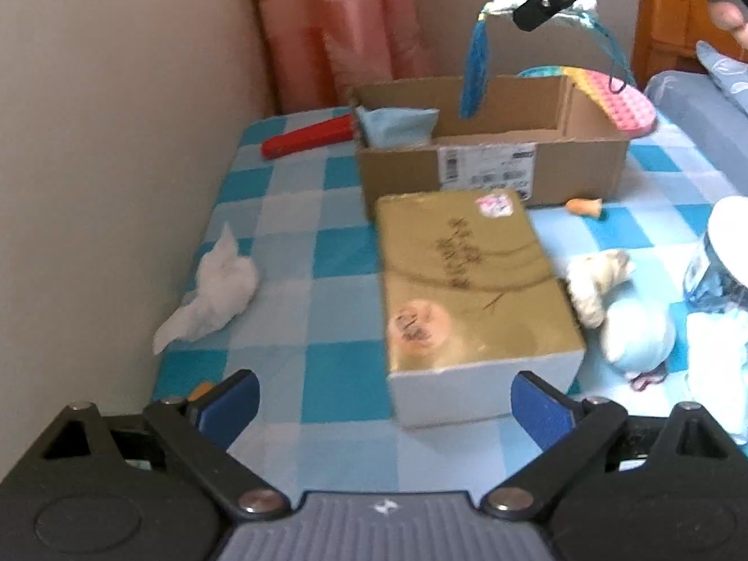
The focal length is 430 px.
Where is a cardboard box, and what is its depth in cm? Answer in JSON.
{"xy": [477, 307], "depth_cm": 20.2}
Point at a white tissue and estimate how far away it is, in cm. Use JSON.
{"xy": [226, 276], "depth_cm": 28.2}
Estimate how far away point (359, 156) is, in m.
0.293
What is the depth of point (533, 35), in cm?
103.0
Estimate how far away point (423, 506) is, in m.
0.057
